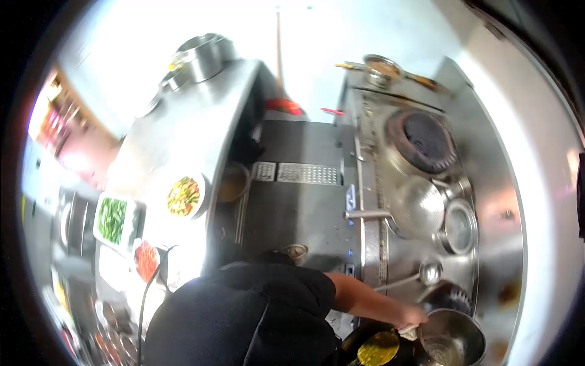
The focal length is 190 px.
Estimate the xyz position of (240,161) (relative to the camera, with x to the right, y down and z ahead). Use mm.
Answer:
(-527, -268, 1406)

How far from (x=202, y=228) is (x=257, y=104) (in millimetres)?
1134

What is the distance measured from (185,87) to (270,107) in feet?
2.49

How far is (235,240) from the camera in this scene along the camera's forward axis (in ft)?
4.00

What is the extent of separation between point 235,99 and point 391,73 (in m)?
1.16

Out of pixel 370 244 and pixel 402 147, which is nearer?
pixel 370 244

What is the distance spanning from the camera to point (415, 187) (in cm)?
76.7

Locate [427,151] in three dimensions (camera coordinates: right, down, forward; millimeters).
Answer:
(756, -274, 975)

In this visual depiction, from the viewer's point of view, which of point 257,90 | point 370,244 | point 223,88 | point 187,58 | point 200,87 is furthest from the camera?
point 257,90

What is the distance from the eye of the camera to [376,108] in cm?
104.7

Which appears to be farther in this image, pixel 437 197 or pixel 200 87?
pixel 200 87

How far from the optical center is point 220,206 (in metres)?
1.14

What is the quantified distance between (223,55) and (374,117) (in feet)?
3.86

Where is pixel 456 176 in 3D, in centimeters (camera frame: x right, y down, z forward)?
(89.4, -10.8, 85.2)

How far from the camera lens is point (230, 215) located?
1.18 meters

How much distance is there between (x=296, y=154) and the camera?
1.70 meters

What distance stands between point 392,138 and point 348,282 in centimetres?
79.0

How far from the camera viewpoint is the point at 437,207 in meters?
0.75

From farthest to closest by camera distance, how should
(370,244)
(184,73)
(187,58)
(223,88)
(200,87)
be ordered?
1. (223,88)
2. (200,87)
3. (184,73)
4. (187,58)
5. (370,244)

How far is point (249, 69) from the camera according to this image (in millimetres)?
1175

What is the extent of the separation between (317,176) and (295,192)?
25.6 cm

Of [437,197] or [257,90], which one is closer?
[437,197]

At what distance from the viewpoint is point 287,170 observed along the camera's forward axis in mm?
1704
